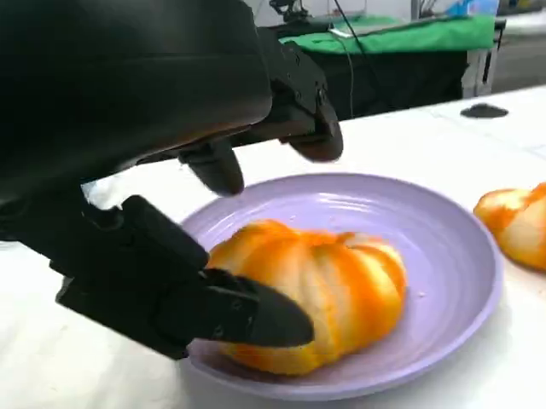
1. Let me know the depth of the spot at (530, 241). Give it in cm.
Close to 18.7 cm.
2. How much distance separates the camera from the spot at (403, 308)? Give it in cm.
The depth is 17.6 cm.
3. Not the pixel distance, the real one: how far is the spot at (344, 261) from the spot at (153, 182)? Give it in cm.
Around 31.7 cm.
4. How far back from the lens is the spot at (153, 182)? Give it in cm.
Depth: 40.5 cm.
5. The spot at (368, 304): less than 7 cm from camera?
No
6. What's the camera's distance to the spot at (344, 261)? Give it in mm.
About 149 mm.
